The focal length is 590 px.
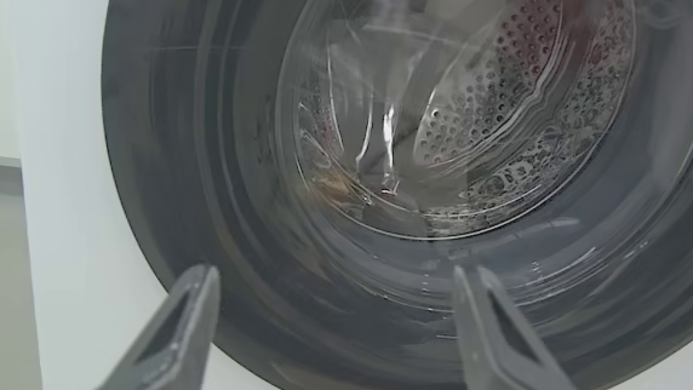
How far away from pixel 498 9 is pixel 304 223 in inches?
8.10

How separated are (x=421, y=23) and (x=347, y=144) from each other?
0.099m

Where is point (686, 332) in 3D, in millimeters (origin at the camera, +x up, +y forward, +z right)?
(-114, 481, 282)

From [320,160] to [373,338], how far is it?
0.154 m

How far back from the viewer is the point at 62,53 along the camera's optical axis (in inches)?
14.39

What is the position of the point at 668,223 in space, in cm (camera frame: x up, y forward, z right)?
(-2.2, 46.0, 24.9)

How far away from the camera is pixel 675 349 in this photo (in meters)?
0.485

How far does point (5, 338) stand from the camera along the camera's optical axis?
2.384 feet

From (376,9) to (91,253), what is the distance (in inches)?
10.62

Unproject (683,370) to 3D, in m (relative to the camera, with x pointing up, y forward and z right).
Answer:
(-0.172, 0.566, 0.332)

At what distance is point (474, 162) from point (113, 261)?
11.60 inches

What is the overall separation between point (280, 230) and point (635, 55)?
29.1 centimetres

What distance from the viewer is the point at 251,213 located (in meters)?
0.428

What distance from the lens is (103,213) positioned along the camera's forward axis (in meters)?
0.420

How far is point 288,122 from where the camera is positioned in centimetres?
42.1

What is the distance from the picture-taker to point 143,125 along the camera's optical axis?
0.377m

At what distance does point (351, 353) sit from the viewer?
0.481 meters

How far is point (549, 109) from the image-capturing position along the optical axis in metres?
0.476
